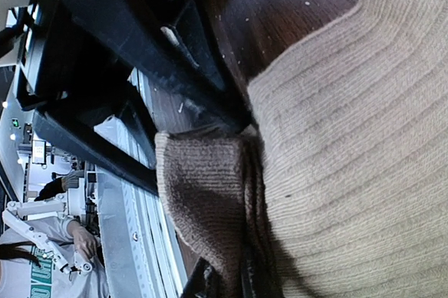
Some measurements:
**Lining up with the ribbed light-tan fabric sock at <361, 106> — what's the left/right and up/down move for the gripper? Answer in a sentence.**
Shift 3.6 centimeters to the right and 6.4 centimeters up.

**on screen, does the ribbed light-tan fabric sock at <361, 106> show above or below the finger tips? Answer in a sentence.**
The ribbed light-tan fabric sock at <361, 106> appears above the finger tips in the 2D image.

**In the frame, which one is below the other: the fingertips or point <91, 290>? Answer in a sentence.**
In the frame, point <91, 290> is below the fingertips.

